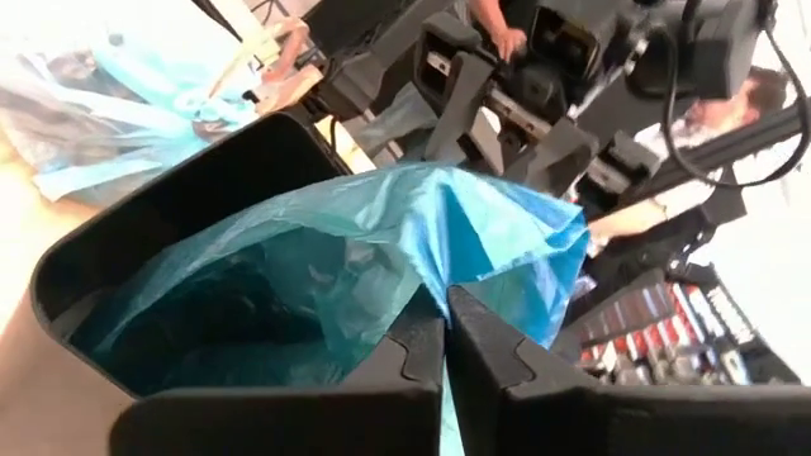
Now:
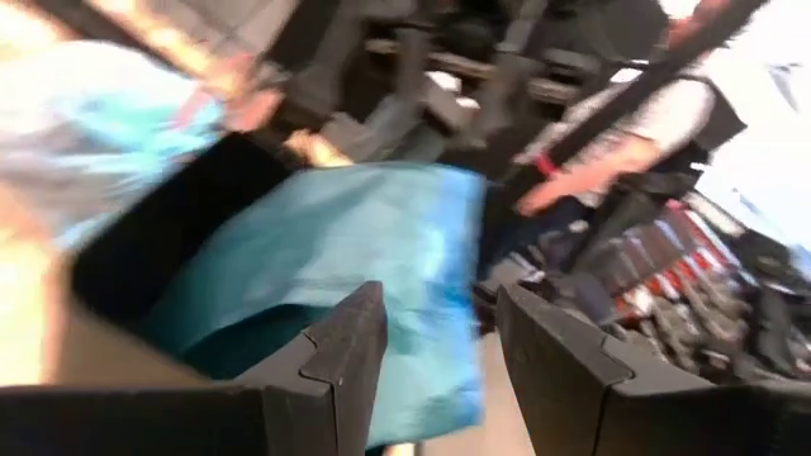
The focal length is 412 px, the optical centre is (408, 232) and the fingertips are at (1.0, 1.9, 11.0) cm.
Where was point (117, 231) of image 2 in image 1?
[129, 205]
